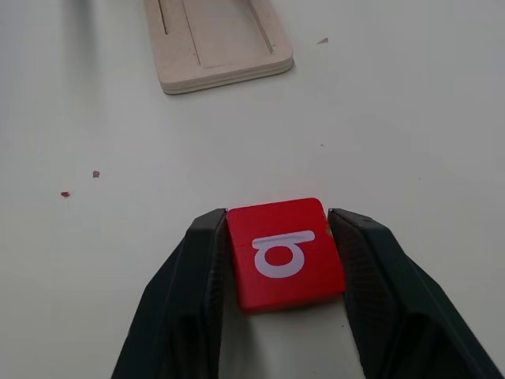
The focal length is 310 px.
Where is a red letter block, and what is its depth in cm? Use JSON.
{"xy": [284, 253], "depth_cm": 8.9}
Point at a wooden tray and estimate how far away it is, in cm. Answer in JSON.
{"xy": [217, 43], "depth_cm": 14.5}
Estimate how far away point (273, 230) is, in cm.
9.1
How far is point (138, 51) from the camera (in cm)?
14.9
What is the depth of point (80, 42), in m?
0.152
